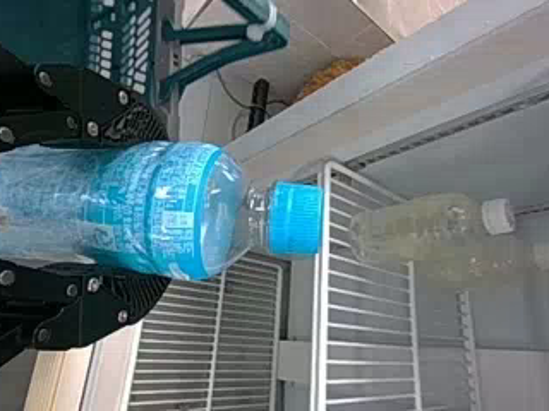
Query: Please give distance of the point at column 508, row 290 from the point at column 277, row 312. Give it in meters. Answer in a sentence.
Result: In the real scene, the point at column 508, row 290 and the point at column 277, row 312 are separated by 0.522 meters, point to point.
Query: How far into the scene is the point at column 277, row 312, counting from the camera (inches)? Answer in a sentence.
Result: The camera is separated from the point at column 277, row 312 by 35.7 inches.
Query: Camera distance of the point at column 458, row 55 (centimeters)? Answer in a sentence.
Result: The point at column 458, row 55 lies at roughly 26.2 centimeters from the camera.
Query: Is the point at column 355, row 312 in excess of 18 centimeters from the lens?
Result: Yes
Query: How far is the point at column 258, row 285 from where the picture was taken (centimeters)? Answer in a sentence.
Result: The point at column 258, row 285 is at a depth of 88.8 centimeters.
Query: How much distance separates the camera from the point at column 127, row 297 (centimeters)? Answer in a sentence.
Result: The distance from the camera to the point at column 127, row 297 is 14.6 centimeters.
